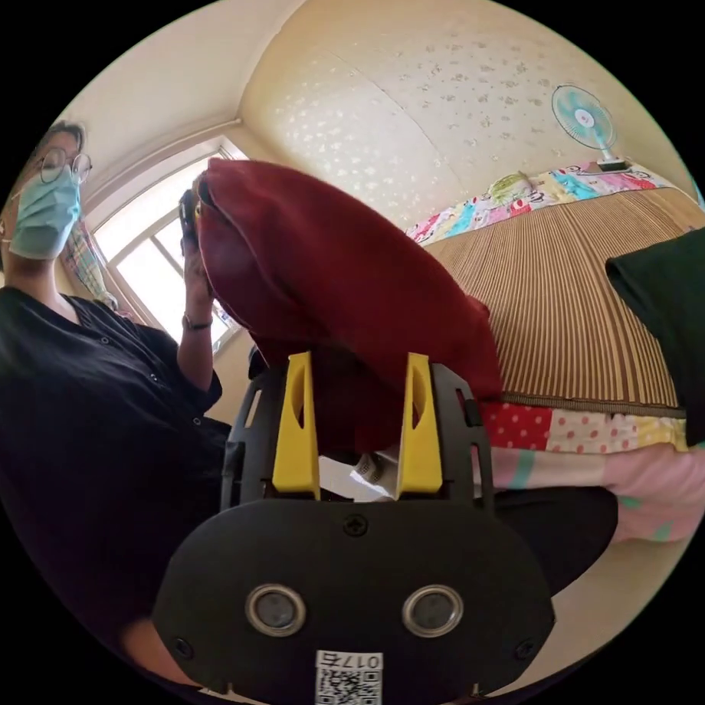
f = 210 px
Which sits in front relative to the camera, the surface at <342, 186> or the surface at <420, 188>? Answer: surface at <420, 188>
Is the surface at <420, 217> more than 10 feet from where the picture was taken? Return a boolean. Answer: false
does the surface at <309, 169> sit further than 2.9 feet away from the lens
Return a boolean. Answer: true
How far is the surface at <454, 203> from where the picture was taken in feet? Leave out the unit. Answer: 5.3
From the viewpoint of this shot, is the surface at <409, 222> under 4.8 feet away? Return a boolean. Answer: false
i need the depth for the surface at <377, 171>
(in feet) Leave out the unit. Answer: 5.9
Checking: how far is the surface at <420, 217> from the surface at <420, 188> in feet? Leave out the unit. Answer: 1.1
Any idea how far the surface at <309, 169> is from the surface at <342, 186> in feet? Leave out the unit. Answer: 1.7
